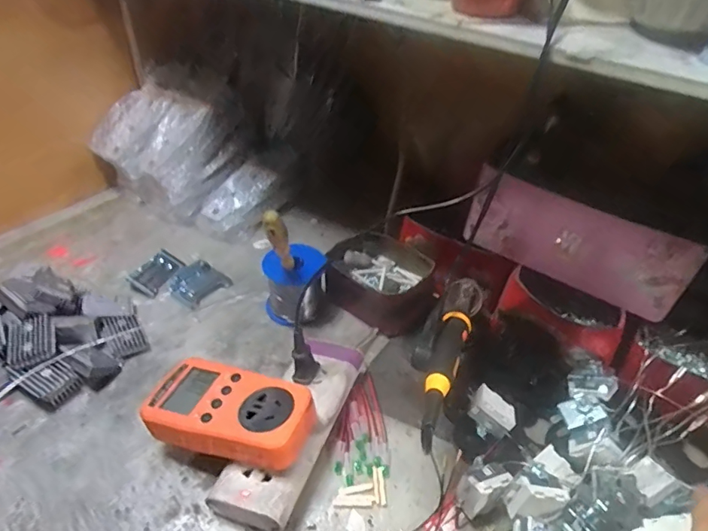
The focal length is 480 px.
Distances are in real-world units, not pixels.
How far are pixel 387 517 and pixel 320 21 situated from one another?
0.616 metres

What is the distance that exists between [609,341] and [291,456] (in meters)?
0.305

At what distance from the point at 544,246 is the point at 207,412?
334mm

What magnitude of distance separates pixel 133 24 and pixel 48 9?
9.1cm

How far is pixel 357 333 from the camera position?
0.529 m

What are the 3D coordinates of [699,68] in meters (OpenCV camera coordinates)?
(0.235, -0.134, 0.319)

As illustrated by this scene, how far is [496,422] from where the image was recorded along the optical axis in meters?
0.399

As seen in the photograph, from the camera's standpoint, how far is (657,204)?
18.44 inches

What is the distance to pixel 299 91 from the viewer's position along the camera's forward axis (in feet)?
2.272

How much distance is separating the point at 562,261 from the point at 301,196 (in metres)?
0.383

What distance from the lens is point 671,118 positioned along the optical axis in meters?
0.508

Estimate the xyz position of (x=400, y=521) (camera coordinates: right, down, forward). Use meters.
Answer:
(0.037, 0.200, 0.365)

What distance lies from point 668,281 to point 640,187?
0.180 metres

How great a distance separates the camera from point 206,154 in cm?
65.3

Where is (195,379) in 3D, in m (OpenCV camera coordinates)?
(-0.132, 0.096, 0.409)

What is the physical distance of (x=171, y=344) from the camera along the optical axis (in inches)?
19.50

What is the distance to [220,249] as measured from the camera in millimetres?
626

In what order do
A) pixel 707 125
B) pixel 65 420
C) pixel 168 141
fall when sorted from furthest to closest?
pixel 168 141 > pixel 707 125 > pixel 65 420

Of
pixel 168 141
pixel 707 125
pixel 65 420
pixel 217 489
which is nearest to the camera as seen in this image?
pixel 217 489

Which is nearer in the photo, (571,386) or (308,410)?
(308,410)

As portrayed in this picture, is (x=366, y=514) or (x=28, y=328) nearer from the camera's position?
(x=366, y=514)

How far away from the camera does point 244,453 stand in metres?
0.355

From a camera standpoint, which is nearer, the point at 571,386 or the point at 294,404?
the point at 294,404
